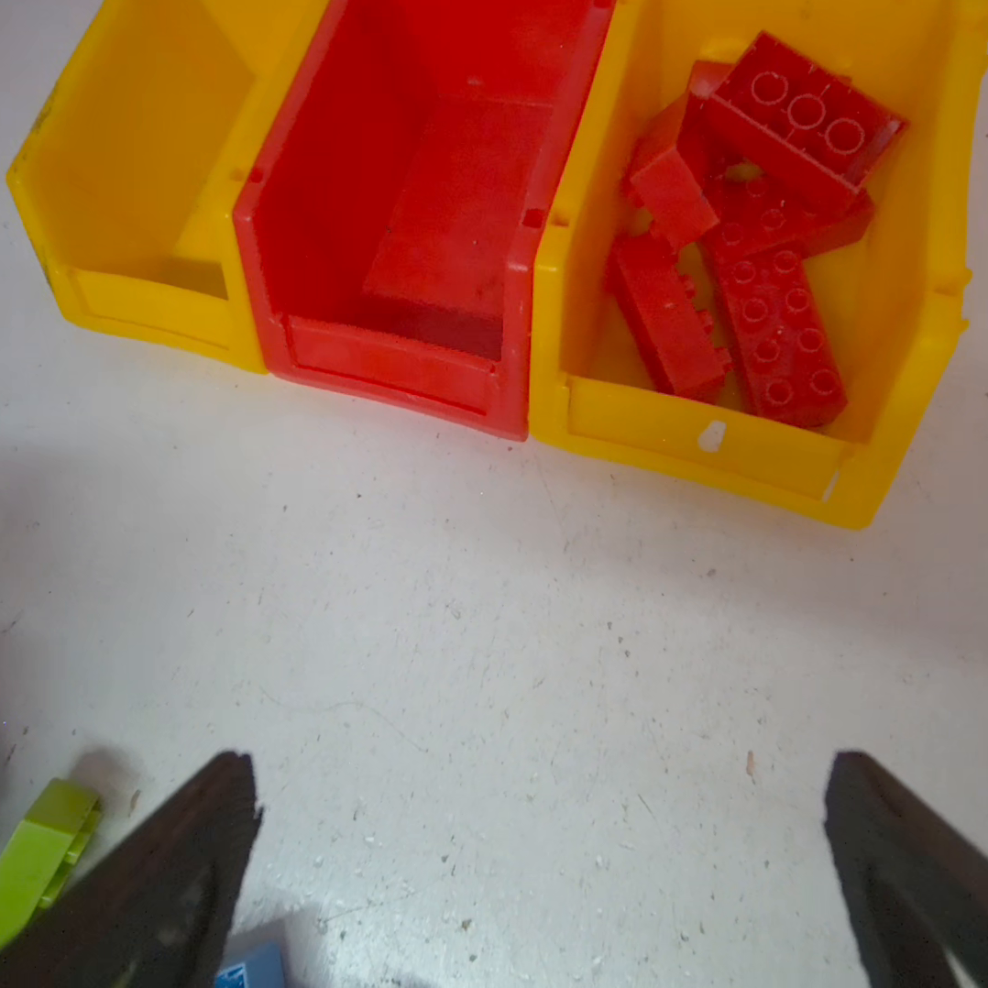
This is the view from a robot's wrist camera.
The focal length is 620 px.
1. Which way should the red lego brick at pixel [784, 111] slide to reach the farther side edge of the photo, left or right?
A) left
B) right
A) left
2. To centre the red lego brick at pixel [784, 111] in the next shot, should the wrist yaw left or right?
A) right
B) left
A) right
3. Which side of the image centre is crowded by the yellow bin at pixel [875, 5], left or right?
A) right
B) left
A) right
